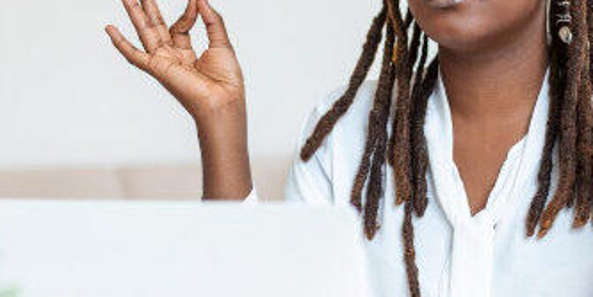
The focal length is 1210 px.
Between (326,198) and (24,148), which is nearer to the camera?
(326,198)

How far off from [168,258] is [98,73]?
371 centimetres

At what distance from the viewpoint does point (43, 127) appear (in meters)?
4.17

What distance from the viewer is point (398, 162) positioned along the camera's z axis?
149 cm

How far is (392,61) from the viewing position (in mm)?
1674

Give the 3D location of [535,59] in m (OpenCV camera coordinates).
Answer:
(0.30, -0.11, 1.50)

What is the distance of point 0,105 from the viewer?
407 centimetres

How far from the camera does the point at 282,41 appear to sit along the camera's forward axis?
469 centimetres

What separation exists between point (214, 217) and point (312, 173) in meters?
0.96

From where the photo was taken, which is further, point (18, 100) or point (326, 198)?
point (18, 100)

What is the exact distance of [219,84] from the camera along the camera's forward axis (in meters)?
1.39

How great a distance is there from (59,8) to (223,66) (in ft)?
9.55

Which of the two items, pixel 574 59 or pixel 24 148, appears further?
pixel 24 148

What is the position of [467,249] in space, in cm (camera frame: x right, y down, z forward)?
(19, 11, 136)

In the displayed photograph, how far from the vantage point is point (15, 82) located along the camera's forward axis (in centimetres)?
410

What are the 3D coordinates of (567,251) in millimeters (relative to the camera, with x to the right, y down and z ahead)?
(307, 117, 1367)

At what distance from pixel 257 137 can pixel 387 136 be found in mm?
3074

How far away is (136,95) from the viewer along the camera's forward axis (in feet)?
14.3

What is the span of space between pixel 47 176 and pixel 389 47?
242 centimetres

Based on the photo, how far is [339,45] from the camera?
482 centimetres

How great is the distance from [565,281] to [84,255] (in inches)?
32.4
